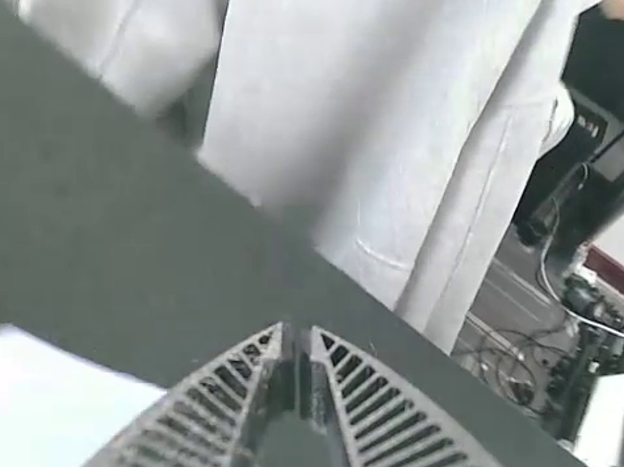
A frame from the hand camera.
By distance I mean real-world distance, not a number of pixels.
point (279,264) → point (193,196) length: 9.2 cm
farther item, point (248,80) vs point (193,196): Point (248,80)
point (549,364) z distance from camera: 152.9 cm
sensor-to-point (279,264) distance: 47.5 cm
point (419,0) distance from viewpoint: 54.3 cm
camera depth of point (472,203): 67.4 cm
